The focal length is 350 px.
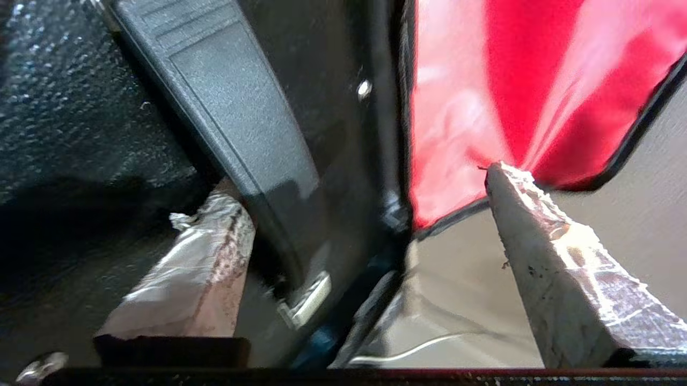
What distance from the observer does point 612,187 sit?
0.917 ft
